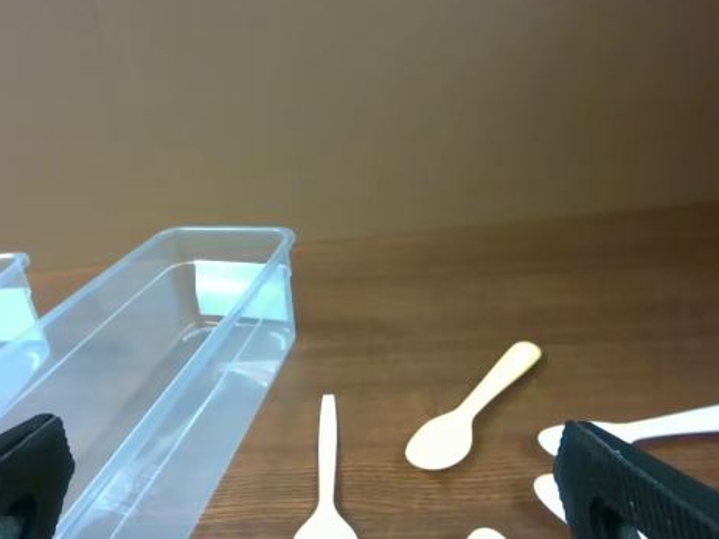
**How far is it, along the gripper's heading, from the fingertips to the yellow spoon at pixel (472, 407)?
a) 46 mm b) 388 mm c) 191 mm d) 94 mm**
c) 191 mm

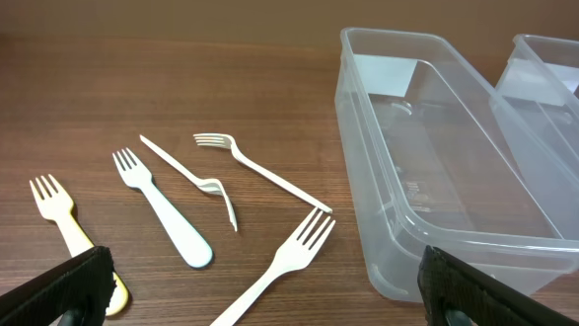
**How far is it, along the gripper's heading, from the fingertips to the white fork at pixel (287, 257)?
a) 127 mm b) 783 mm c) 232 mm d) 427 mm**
a) 127 mm

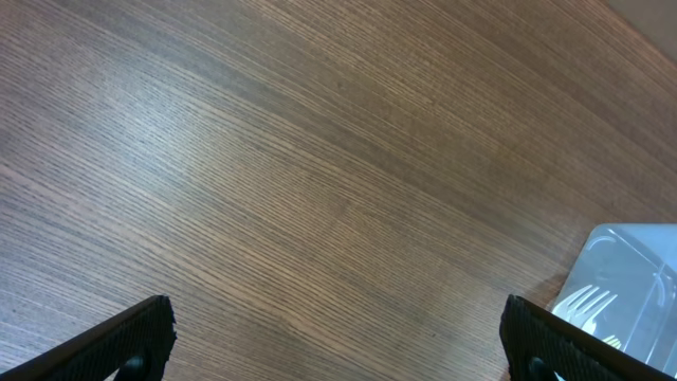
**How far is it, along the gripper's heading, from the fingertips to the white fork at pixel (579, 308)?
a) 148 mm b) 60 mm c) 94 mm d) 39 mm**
a) 148 mm

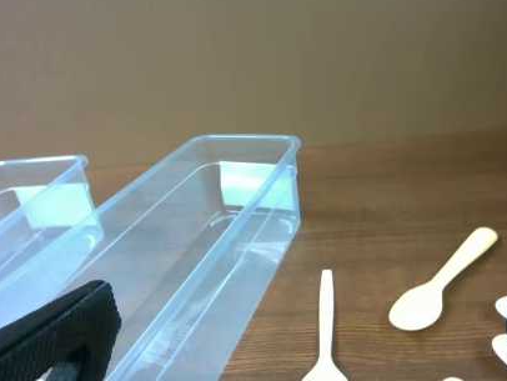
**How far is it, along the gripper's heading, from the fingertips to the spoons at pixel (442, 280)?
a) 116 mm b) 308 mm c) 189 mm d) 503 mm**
c) 189 mm

